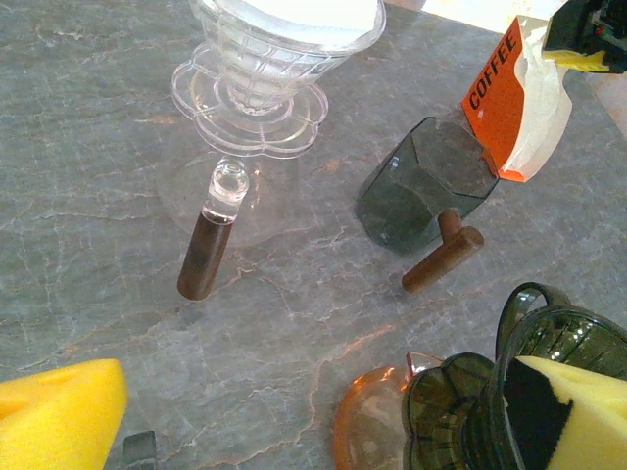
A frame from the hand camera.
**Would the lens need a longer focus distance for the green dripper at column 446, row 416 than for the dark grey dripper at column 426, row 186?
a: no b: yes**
a: no

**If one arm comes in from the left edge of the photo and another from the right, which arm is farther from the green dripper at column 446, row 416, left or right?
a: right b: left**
b: left

